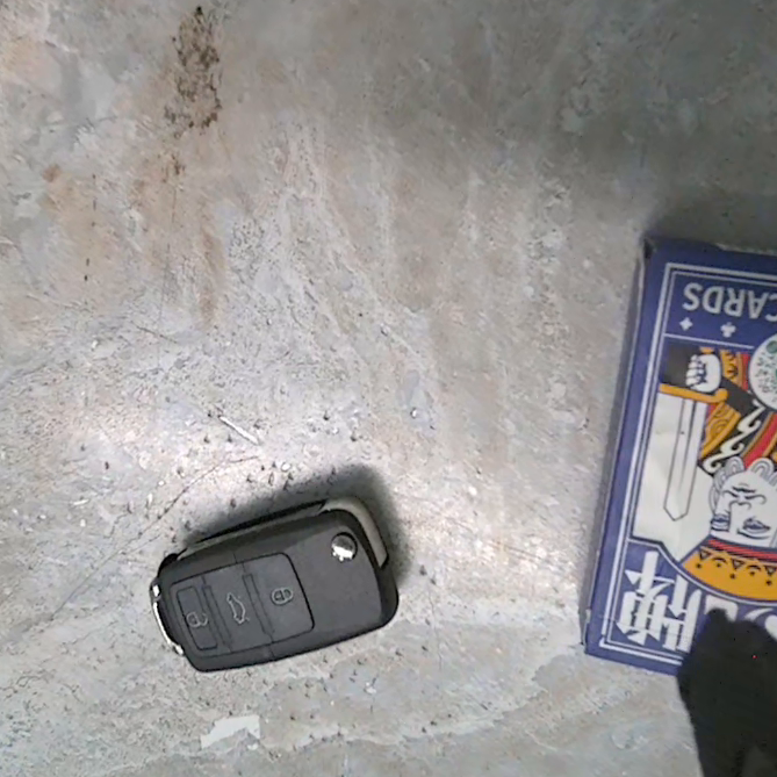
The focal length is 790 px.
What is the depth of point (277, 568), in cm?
19.6
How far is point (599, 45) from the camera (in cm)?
17.6
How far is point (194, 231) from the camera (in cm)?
20.5
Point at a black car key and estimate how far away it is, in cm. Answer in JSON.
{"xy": [283, 584], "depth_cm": 19.6}
